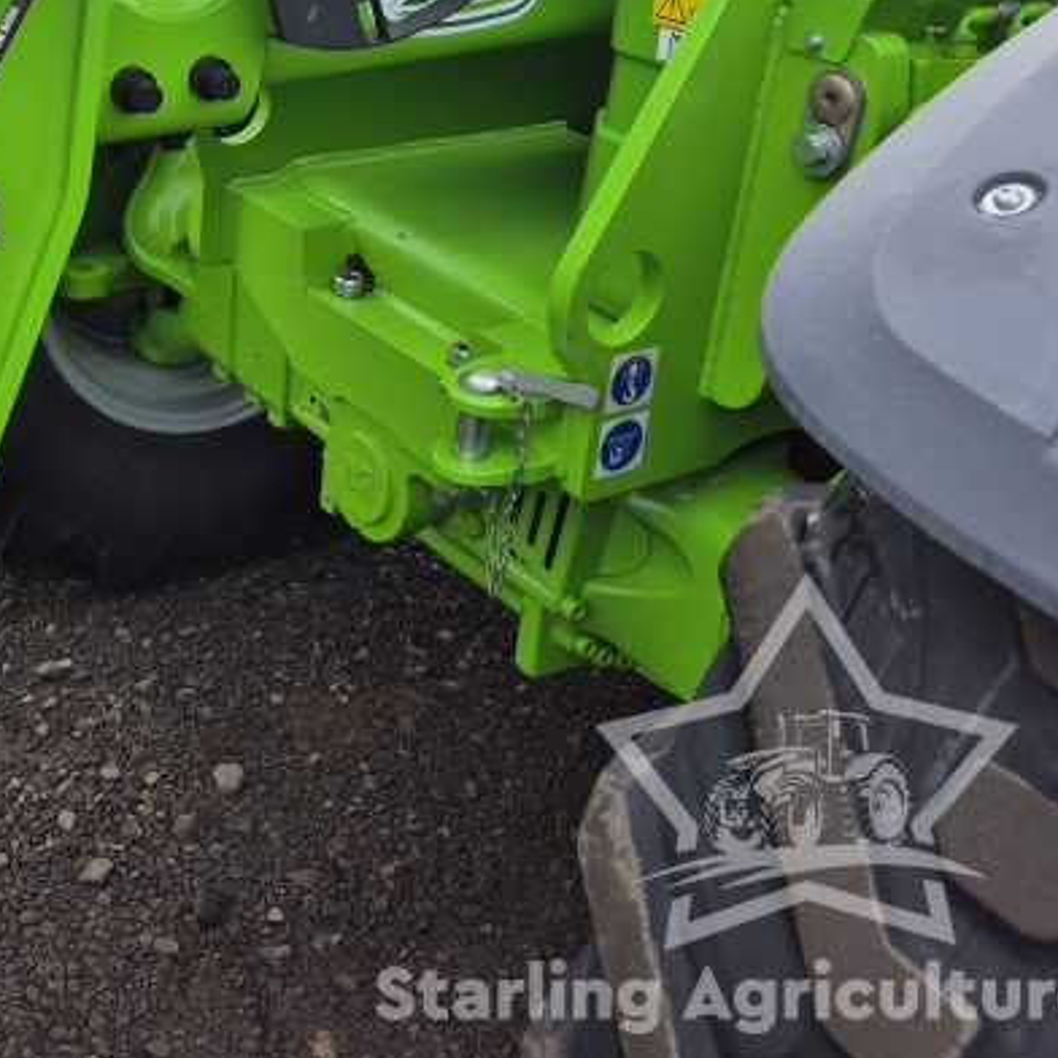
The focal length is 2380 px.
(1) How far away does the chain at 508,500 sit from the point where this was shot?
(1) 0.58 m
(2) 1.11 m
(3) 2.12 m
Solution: 3
